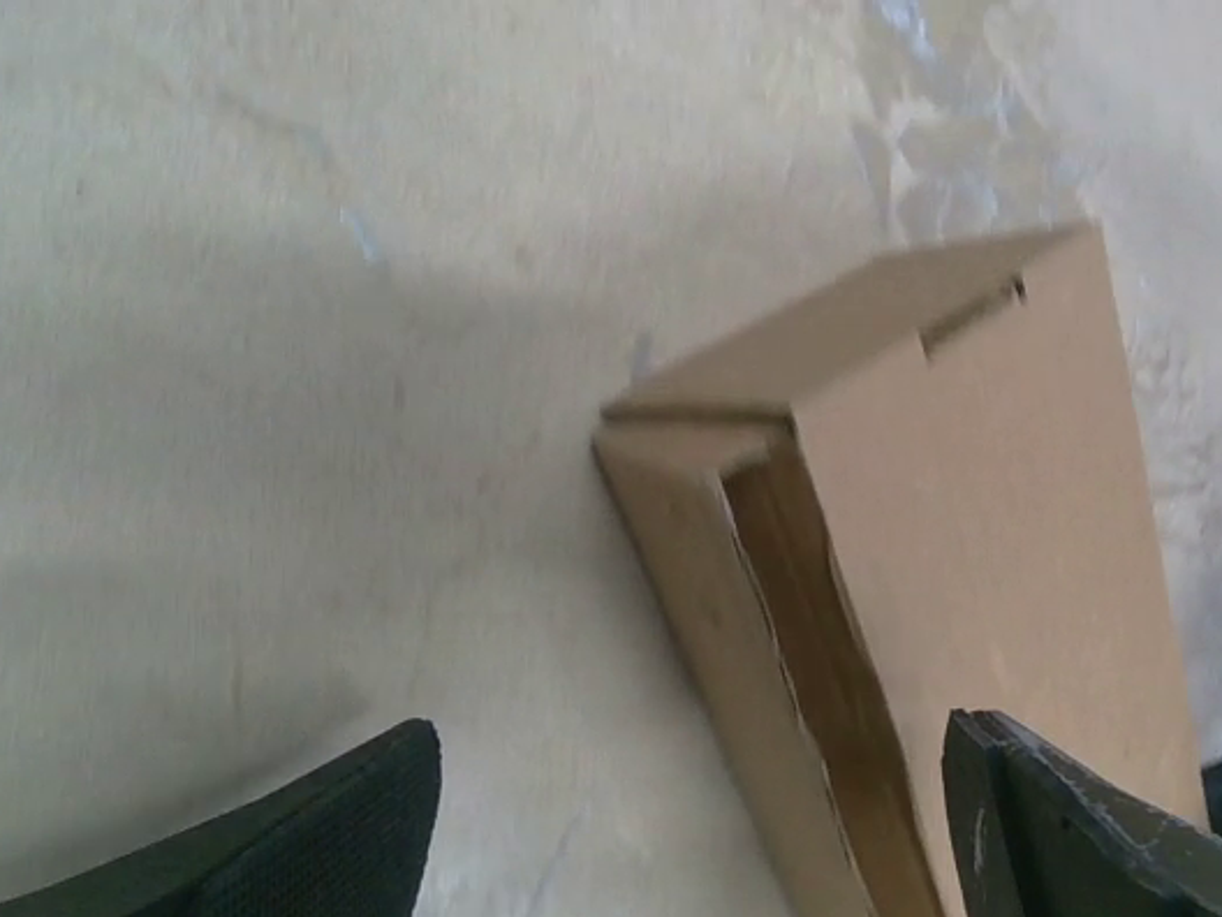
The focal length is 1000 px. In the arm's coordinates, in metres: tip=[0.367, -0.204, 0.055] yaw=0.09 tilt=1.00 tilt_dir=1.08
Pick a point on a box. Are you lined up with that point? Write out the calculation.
Box: at (875, 464)
Where the gripper would land if lowered vertically: (559, 687)
Error right in the image: about 0.025 m
Error up in the image: about 0.039 m
Image right, in the arm's axes = (cos(yaw), sin(yaw)) = (cos(0.09), sin(0.09)) = (0.996, 0.090)
Image up, in the arm's axes = (-sin(yaw), cos(yaw)) = (-0.090, 0.996)
Move = error right * image right + error up * image up = 0.025 * (0.996, 0.090) + 0.039 * (-0.090, 0.996) = (0.021, 0.041) m
Goal = tip + move = (0.367, -0.204) + (0.021, 0.041) = (0.388, -0.163) m
Length of the move = sqrt(0.021^2 + 0.041^2) = 0.046 m
Lined up (within 0.02 m)? 0.046 >= 0.02, so no
